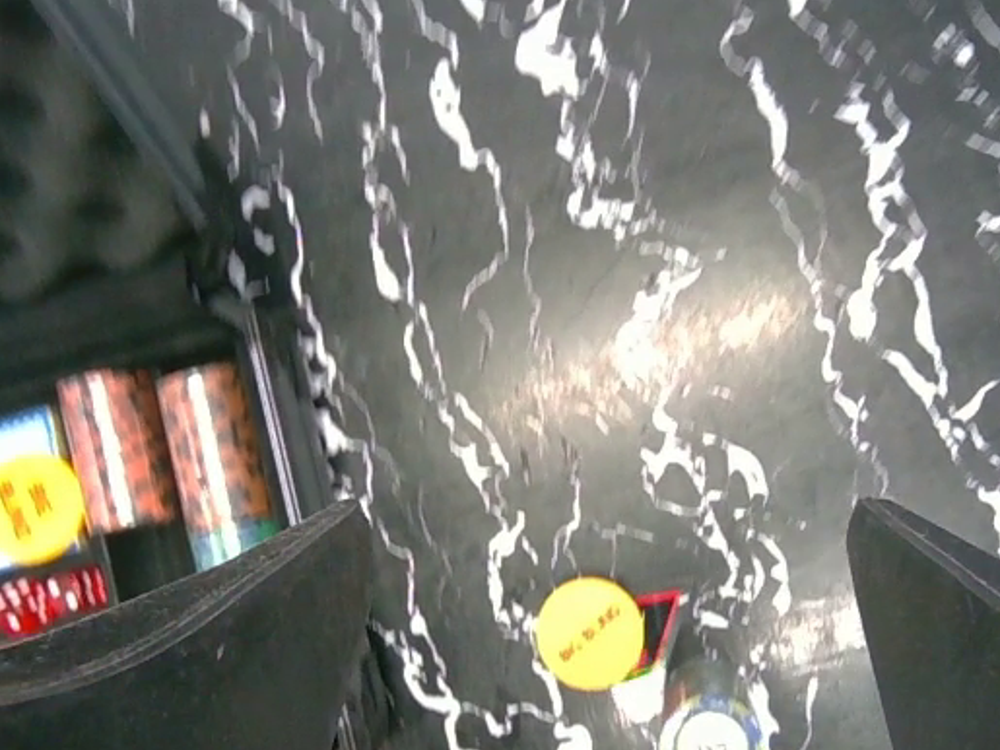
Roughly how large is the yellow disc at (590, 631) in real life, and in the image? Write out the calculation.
True span ≈ 5.0 cm
Endpoints: (590, 578), (590, 690)
Span in the image = 690 − 578 = 112 px
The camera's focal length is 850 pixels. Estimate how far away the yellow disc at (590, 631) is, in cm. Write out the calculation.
Distance = focal length × true span ÷ span in the image = 850 × 5.0 ÷ 112 = 37.9 cm
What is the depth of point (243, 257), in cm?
40.8
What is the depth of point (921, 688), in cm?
11.4
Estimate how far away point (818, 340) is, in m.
0.39
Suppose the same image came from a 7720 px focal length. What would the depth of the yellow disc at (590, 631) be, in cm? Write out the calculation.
Distance = focal length × true span ÷ span in the image = 7720 × 5.0 ÷ 112 = 344.6 cm
